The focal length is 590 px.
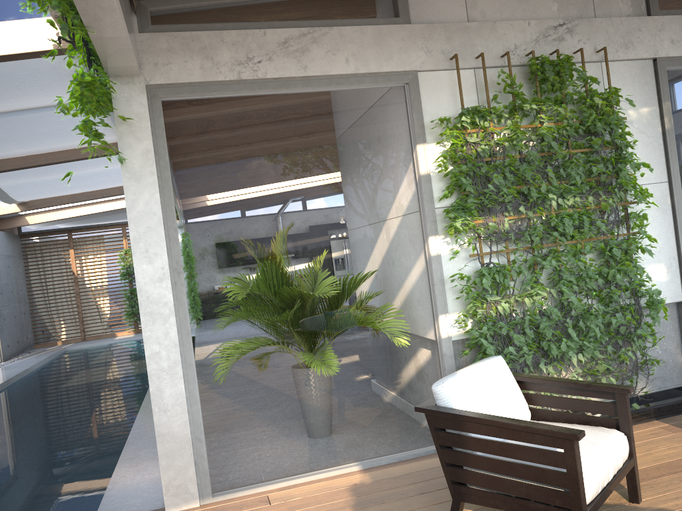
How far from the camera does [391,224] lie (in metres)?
4.09

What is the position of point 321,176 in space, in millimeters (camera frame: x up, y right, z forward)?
(532, -132, 3982)

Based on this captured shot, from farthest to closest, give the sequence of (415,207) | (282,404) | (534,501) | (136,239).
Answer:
(415,207), (282,404), (136,239), (534,501)

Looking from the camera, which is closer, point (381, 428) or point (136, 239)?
point (136, 239)

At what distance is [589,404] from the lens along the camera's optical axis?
3.14 m

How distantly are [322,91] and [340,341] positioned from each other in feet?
5.57

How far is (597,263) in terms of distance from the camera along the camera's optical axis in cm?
416

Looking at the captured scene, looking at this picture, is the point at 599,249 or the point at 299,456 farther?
the point at 599,249

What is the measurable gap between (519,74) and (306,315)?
2.35 m

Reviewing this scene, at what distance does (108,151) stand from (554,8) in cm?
336

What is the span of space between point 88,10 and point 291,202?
166cm

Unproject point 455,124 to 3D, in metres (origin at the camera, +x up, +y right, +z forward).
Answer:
(0.90, 0.78, 4.03)

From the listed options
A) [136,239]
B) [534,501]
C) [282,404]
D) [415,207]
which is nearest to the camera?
[534,501]

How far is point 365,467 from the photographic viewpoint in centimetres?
396

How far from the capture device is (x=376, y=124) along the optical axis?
4.08m

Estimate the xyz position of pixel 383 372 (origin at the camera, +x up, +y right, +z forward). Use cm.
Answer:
(-81, 29, 405)

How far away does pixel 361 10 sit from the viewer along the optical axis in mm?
4087

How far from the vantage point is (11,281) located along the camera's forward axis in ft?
48.0

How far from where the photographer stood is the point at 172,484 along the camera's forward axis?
365 cm

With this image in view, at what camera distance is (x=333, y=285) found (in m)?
3.98

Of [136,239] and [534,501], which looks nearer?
[534,501]

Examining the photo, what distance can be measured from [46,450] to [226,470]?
295cm

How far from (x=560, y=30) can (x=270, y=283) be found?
2.84 m
